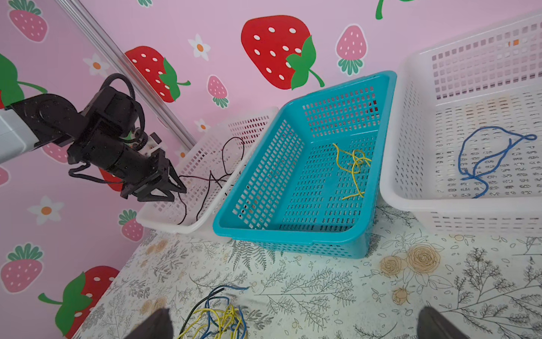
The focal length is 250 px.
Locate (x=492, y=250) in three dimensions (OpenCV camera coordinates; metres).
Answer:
(0.259, 0.088, 0.267)

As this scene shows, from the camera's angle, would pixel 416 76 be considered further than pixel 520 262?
Yes

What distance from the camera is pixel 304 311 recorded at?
0.345 metres

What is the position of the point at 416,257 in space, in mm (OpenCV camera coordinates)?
(190, 108, 309)

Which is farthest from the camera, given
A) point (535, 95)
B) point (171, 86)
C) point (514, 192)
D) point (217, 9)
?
point (171, 86)

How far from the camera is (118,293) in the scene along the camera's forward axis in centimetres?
63.1

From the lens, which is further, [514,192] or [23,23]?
[23,23]

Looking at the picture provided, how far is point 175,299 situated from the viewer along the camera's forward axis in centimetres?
50.6

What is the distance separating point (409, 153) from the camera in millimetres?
350

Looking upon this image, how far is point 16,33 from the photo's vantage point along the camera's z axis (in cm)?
66.4

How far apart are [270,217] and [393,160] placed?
26.1cm

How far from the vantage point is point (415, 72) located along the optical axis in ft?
1.487

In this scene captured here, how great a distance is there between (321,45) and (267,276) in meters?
0.463

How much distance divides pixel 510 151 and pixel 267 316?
0.418 m

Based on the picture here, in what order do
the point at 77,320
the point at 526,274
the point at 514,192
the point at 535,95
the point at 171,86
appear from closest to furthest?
the point at 526,274 < the point at 514,192 < the point at 535,95 < the point at 77,320 < the point at 171,86

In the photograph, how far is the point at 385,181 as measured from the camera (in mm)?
285

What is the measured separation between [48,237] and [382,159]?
30.41 inches

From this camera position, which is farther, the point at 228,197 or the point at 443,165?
the point at 228,197

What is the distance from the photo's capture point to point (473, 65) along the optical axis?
1.353ft

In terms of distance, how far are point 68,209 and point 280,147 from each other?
56.5 centimetres

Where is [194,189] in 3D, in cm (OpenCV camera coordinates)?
(-20.2, 5.3, 70.2)

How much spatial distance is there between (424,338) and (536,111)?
46.2 centimetres

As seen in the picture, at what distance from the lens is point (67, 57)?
733 mm
